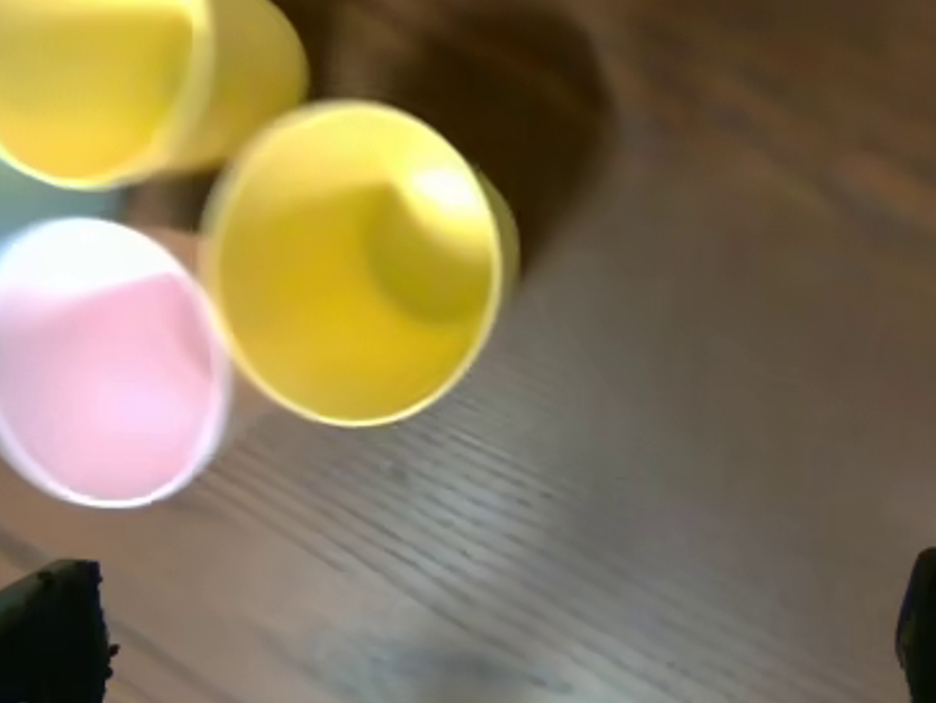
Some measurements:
[request] Does the pink cup at x=96, y=355 lie left or right of the jaws?
[reply] left
[request] Tell me the distance from the viewpoint to the pink cup at x=96, y=355. Report lengths in mm. Number only.
[reply] 257
[request] What left-right shift would put the TCP in line with the yellow plastic cup at x=124, y=55 in mm?
[reply] 108 to the left
[request] Seen from my wrist camera, is the yellow plastic cup at x=124, y=55 above or below my line, and how far in mm?
[reply] 30 up
[request] remaining gripper advance to the yellow plastic cup at x=124, y=55 in mm? Number only.
[reply] 186
